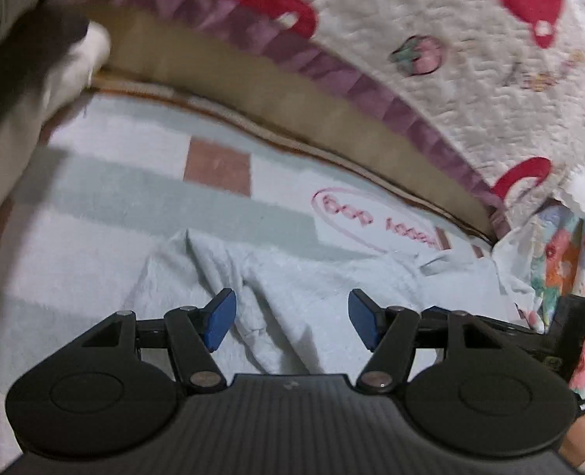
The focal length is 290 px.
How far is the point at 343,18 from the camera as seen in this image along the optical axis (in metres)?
0.23

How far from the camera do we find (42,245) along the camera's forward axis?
15.9cm

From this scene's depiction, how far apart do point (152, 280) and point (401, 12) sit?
350mm

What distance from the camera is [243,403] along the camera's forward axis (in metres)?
0.05

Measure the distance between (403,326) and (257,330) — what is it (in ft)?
0.50

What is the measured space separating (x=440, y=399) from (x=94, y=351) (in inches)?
3.49

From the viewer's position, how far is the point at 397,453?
0.129 feet

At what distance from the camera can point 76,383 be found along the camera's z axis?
0.05m

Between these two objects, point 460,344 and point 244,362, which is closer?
point 460,344

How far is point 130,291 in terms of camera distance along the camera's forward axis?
0.19m

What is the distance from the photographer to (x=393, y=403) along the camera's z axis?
0.05 m

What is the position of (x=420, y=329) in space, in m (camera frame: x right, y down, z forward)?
(0.044, 0.032, 0.090)

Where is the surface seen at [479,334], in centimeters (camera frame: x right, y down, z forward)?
(6.1, 3.2, 7.6)

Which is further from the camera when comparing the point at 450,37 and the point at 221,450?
the point at 450,37

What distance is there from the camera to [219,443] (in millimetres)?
43

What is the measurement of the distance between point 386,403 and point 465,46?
1.233 ft

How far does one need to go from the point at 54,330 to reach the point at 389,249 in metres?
0.41

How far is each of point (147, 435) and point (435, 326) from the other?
0.09 m

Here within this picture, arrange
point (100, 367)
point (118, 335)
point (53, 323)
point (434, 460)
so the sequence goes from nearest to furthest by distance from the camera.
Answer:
1. point (434, 460)
2. point (100, 367)
3. point (118, 335)
4. point (53, 323)

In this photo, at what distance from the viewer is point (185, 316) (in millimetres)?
95

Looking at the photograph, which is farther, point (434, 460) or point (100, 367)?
point (100, 367)

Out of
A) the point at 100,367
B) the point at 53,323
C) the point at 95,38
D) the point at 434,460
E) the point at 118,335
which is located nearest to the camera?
the point at 434,460

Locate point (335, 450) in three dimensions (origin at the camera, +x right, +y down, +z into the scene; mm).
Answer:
(8, 39, 42)
